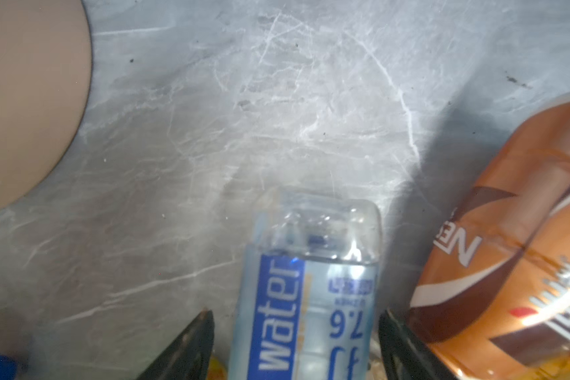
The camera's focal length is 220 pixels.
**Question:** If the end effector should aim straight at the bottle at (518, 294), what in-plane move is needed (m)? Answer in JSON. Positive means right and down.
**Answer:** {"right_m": 0.078, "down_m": -0.024}

